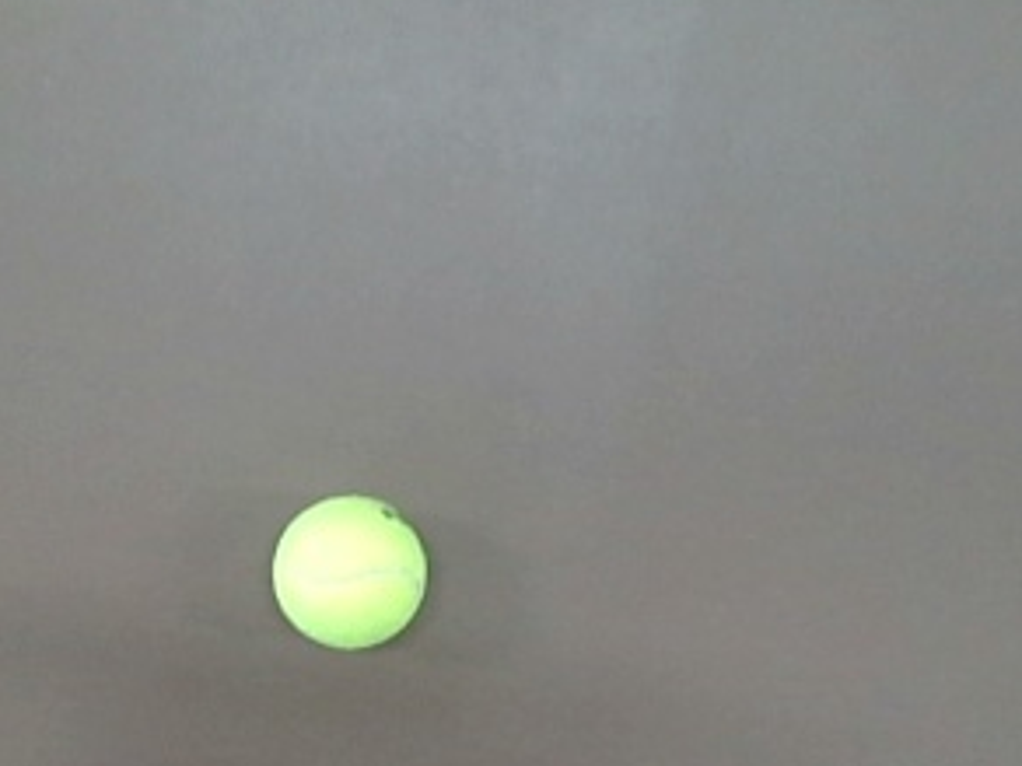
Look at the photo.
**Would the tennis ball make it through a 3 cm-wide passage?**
no

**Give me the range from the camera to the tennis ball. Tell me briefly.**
Roughly 57.2 cm from the viewpoint.

